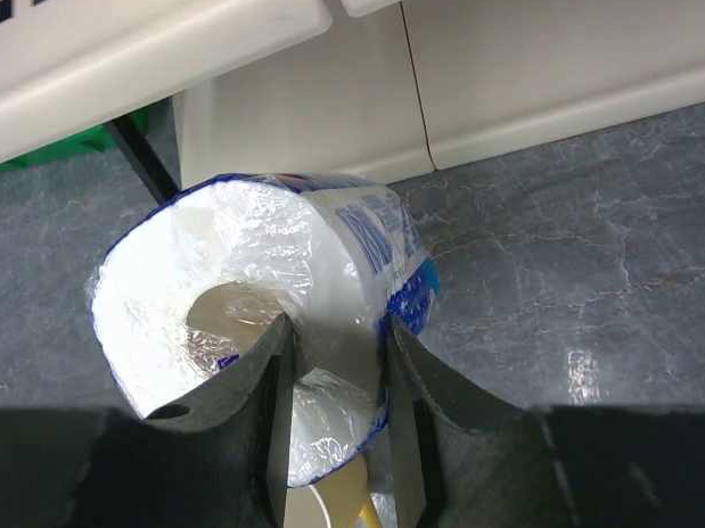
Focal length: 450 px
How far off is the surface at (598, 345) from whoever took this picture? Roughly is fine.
310 mm.
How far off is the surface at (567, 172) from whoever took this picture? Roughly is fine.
325 mm.
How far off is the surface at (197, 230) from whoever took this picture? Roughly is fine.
138 mm.
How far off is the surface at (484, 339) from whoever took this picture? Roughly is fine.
336 mm.
